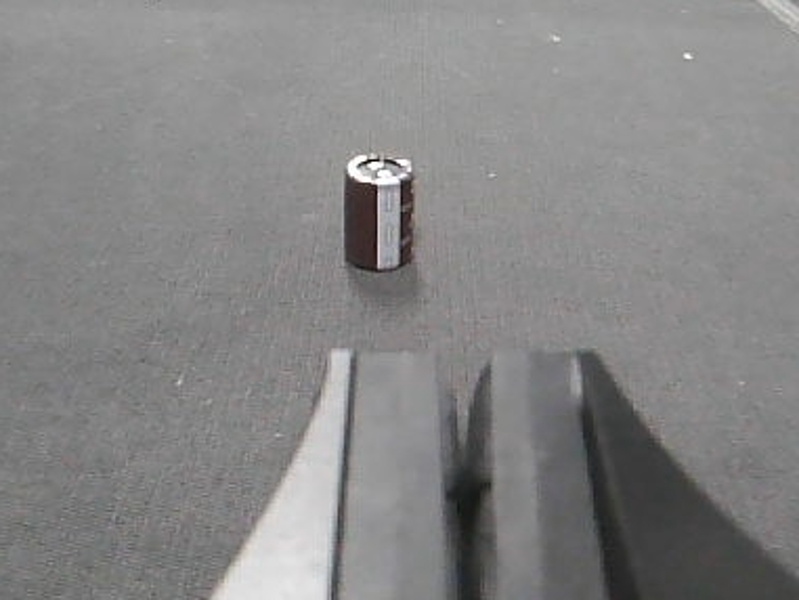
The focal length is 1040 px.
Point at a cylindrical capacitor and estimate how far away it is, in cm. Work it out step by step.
Position in the image: (376, 189)
Edges: (378, 156), (378, 269)
Size in pixels = 269 - 156 = 113 px
True size ≈ 4.7 cm
Depth = focal length * true size / size in pixels = 1040 * 4.7 / 113 = 43.3 cm
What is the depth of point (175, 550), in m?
0.292
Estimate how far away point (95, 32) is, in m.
0.705
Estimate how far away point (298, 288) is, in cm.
42.1
